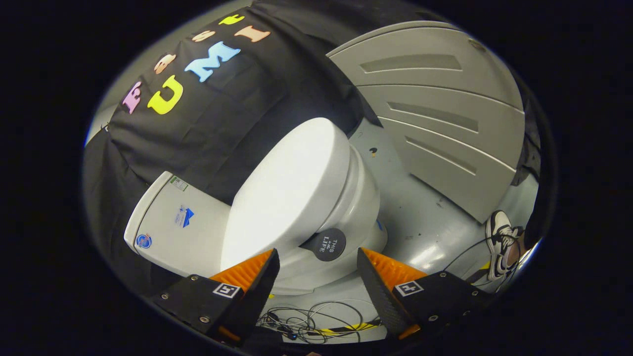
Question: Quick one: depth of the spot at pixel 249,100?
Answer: Approximately 85.9cm.

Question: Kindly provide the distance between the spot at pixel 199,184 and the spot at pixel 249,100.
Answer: It's about 80.4cm.

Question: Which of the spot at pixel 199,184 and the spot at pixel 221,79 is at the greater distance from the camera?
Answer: the spot at pixel 199,184

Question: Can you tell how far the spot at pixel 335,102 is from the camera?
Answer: About 111.0cm from the camera.

